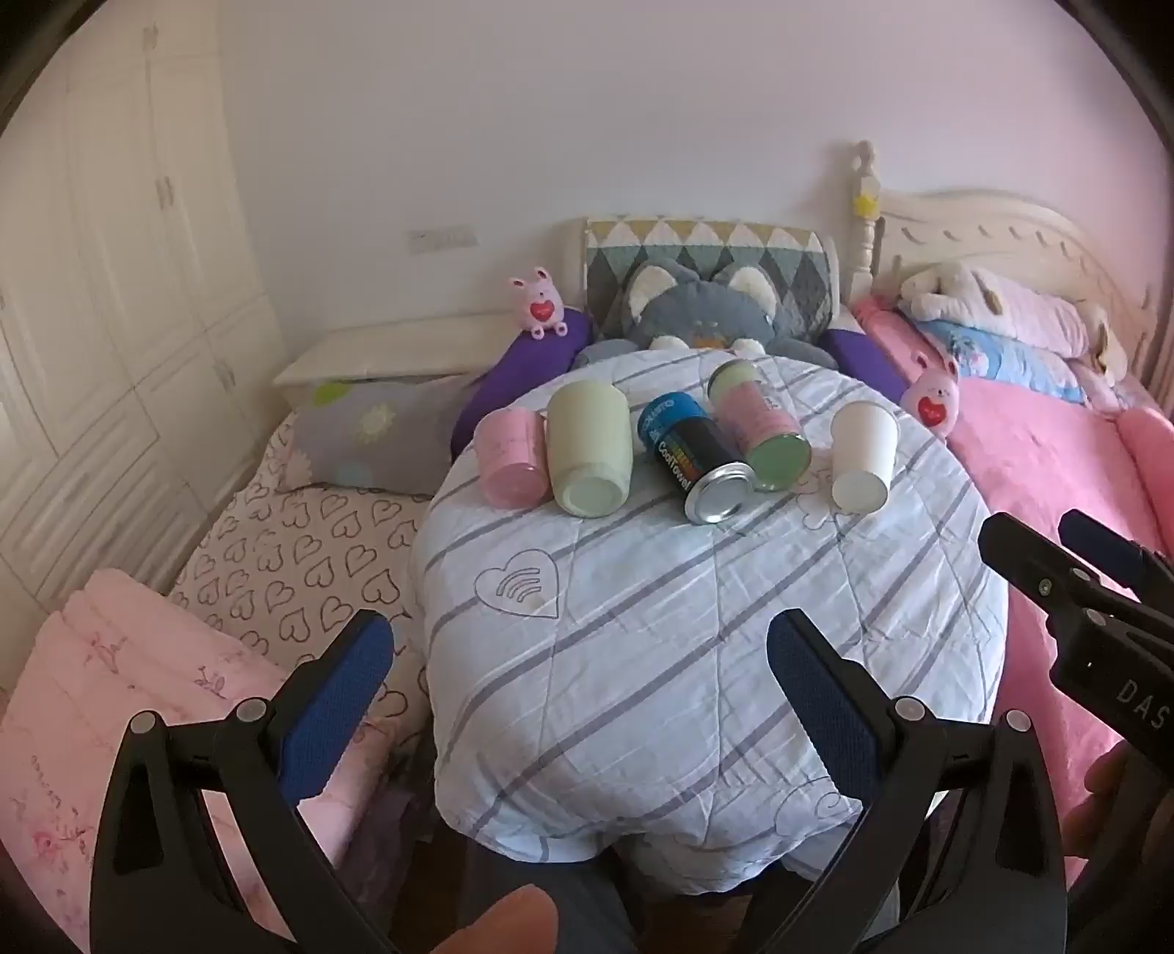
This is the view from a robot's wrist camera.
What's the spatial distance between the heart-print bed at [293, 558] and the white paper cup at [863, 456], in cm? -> 114.3 cm
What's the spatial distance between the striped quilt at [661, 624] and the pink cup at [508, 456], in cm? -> 17.7 cm
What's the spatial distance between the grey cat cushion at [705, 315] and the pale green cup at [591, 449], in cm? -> 76.2 cm
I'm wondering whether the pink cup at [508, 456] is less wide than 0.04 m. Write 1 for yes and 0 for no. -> 0
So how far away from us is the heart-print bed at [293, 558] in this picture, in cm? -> 94.3 cm
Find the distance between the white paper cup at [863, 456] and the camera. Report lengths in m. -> 0.322 m
